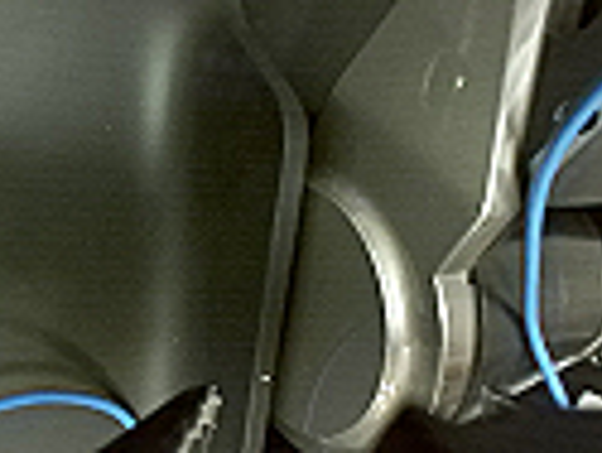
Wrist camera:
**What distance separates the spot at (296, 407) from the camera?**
Somewhere near 16.8 centimeters.

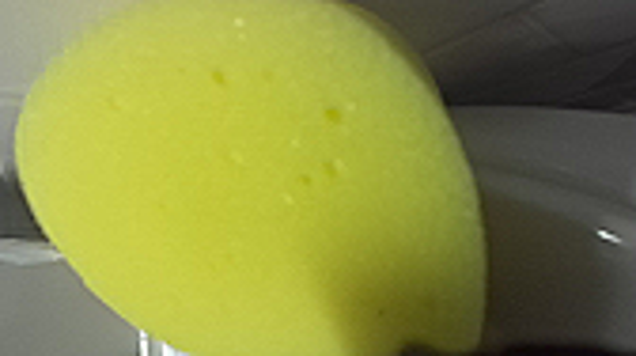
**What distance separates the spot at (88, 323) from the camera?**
Somewhere near 33.6 centimeters.

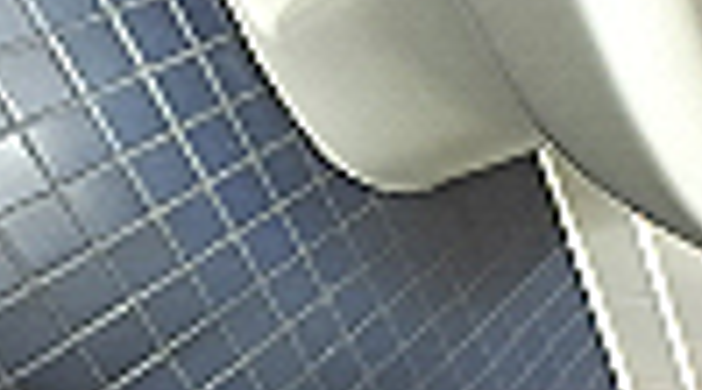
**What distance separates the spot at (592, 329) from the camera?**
Somewhere near 86.5 centimeters.

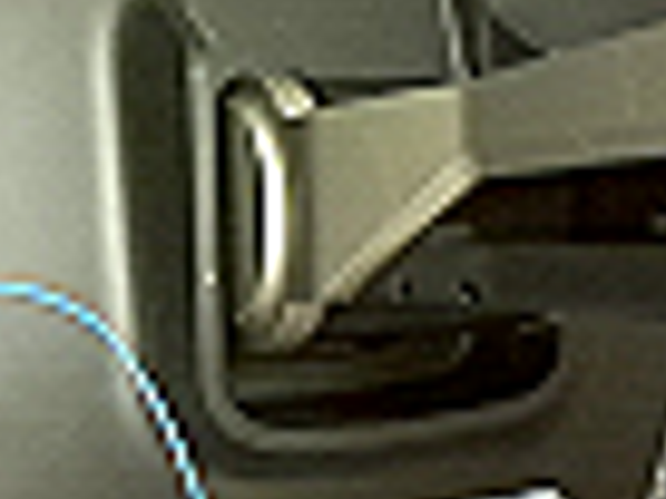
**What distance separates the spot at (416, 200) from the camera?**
Somewhere near 28.3 centimeters.

